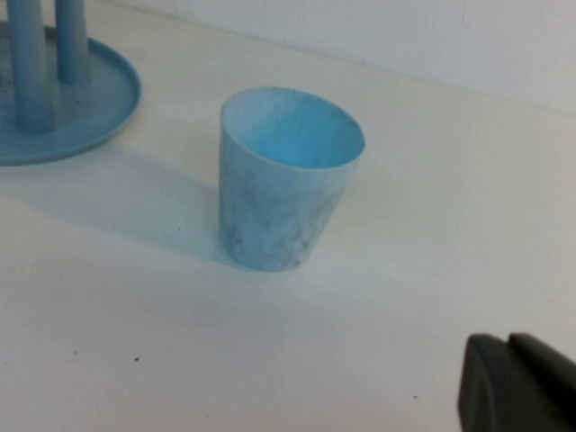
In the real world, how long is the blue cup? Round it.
10 cm
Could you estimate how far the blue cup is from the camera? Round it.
26 cm
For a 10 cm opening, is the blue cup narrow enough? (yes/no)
yes
